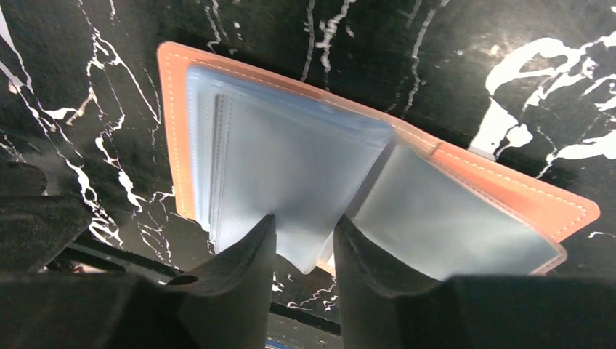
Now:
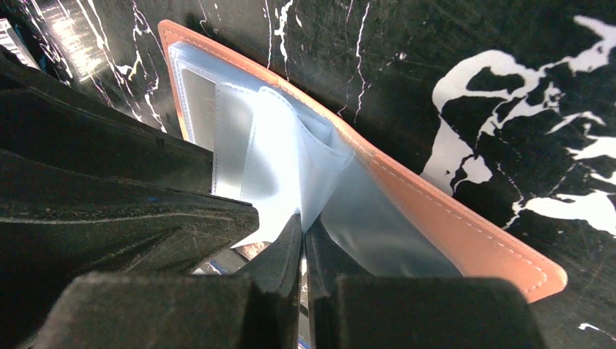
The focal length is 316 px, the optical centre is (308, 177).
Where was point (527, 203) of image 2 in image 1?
[559, 152]
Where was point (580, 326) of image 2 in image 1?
[589, 236]
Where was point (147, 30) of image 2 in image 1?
[115, 61]
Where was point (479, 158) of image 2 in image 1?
[523, 126]
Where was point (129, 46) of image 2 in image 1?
[77, 84]
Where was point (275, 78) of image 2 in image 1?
[317, 91]
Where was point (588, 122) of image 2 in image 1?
[612, 82]
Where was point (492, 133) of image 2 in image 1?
[536, 104]
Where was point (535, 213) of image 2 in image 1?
[564, 159]
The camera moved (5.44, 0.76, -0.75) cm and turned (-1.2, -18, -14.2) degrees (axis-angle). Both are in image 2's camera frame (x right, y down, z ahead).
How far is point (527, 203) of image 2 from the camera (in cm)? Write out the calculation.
Same point in image 1: (559, 152)
Lens distortion: small
Without the rotation = (559, 152) rotated by (1.2, 18, 14.2) degrees = (782, 238)
Disparity in x = 782 - 527 = 255 px
Pixels from centre = 782 - 308 = 474 px
Depth = (focal length * move right - pixels from centre * move ahead) / disparity = (316 * 5.44 - 474 * (-0.75)) / 255 = (1719.04 - (-355.5)) / 255 = 2074.54 / 255 = 8.1 cm
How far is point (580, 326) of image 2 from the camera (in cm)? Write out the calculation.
Same point in image 1: (589, 236)
Lens distortion: small
Without the rotation = (589, 236) rotated by (1.2, 18, 14.2) degrees = (802, 367)
Disparity in x = 802 - 580 = 222 px
Pixels from centre = 802 - 308 = 494 px
Depth = (focal length * move right - pixels from centre * move ahead) / disparity = (316 * 5.44 - 494 * (-0.75)) / 222 = (1719.04 - (-370.5)) / 222 = 2089.54 / 222 = 9.4 cm
